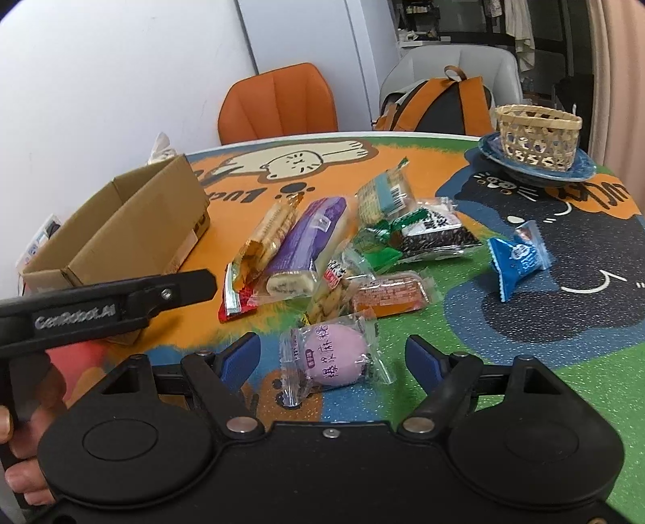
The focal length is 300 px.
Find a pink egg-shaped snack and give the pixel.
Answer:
(332, 354)

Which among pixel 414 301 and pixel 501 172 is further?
pixel 501 172

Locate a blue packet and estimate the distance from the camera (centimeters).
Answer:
[517,256], 17.7 centimeters

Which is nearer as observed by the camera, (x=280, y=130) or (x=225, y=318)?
(x=225, y=318)

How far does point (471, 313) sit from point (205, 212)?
31.5 cm

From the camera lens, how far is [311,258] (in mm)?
223

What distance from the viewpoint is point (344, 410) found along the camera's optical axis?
0.158 m

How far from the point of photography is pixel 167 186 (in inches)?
10.84

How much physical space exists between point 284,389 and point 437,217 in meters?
0.164

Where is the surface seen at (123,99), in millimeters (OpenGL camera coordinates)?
(-673, 538, -690)

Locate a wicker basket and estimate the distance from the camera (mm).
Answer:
(538, 135), 244 mm

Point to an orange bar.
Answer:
(389,296)

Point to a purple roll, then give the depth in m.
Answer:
(306,245), 0.232 m

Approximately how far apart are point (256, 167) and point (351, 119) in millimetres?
776

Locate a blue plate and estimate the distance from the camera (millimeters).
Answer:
[580, 171], 243 millimeters

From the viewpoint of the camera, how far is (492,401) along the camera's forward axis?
127 millimetres

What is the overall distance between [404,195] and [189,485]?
22.8cm

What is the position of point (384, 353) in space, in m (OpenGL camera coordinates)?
(0.034, -0.055, -0.182)

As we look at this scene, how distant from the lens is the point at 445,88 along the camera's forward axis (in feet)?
2.196

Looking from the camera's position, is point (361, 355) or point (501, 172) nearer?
point (361, 355)

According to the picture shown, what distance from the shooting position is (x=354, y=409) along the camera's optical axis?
15.7 centimetres

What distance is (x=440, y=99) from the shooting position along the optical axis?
2.189 ft

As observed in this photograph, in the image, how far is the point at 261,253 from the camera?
22.3cm
